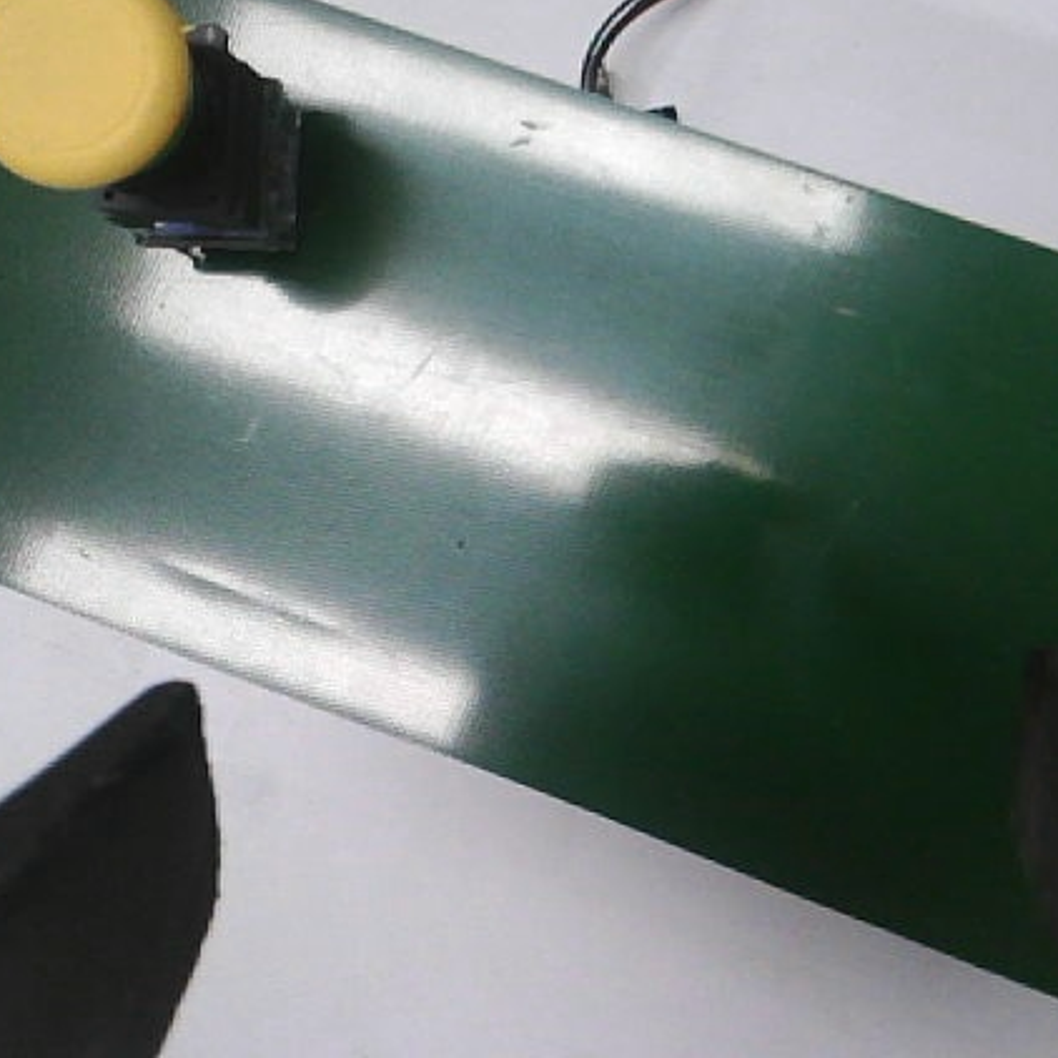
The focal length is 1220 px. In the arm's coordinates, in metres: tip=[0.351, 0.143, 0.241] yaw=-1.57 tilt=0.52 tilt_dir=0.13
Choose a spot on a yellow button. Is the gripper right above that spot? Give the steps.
Yellow button: at (124, 109)
Where the gripper would land: (675, 687)
Error right in the picture ≈ -0.083 m
Error up in the picture ≈ 0.099 m
Picture right, in the arm's axes = (cos(yaw), sin(yaw)) = (cos(-1.57), sin(-1.57)) = (0.001, -1.000)
Picture up, in the arm's axes = (-sin(yaw), cos(yaw)) = (1.000, 0.001)
Move = error right × picture right + error up × picture up = -0.083 × (0.001, -1.000) + 0.099 × (1.000, 0.001) = (0.099, 0.083) m
Goal = tip + move = (0.351, 0.143) + (0.099, 0.083) = (0.450, 0.226) m
Length of the move = √(0.099² + 0.083²) = 0.129 m
Lined up (within 0.02 m)? 0.129 ≥ 0.02, so no
